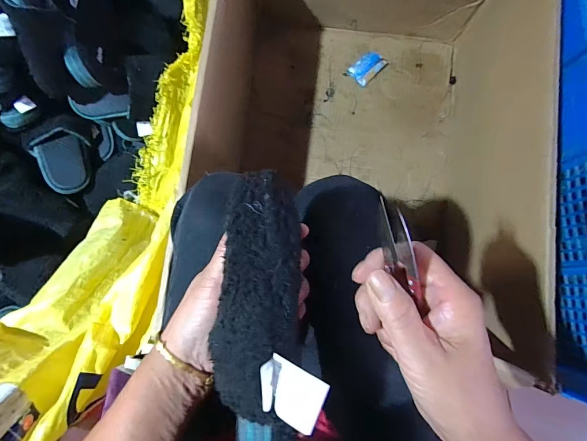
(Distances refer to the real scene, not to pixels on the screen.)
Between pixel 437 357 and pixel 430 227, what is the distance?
609 mm

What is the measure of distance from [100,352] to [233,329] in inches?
15.02

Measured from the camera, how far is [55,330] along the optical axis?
1.640 ft

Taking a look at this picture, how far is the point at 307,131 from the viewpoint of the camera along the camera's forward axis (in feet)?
2.580

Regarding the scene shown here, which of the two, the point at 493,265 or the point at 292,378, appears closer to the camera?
the point at 292,378

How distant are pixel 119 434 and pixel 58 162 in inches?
21.93

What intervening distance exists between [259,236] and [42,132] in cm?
60.8

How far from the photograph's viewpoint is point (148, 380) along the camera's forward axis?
24.0 cm

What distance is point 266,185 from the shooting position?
0.673 feet

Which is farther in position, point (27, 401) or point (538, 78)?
point (538, 78)

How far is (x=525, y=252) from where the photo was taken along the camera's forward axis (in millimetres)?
482

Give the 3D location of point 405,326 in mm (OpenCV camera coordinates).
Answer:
(59, 57, 184)

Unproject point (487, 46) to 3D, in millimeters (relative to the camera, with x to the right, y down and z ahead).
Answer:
(371, -334, 699)

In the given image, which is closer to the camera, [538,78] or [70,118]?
[538,78]

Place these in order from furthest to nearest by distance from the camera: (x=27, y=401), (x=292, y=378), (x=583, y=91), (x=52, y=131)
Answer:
(x=52, y=131) → (x=583, y=91) → (x=27, y=401) → (x=292, y=378)

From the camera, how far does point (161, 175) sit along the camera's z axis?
61.5cm

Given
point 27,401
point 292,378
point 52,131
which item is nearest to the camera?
point 292,378

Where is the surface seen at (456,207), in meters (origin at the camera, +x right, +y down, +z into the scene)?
(0.325, -0.025, 0.713)

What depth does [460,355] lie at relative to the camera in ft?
0.609

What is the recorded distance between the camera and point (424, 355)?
0.599 ft

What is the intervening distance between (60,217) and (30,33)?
29.6cm

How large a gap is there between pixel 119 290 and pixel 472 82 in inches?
30.44

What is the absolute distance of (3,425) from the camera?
1.230 feet
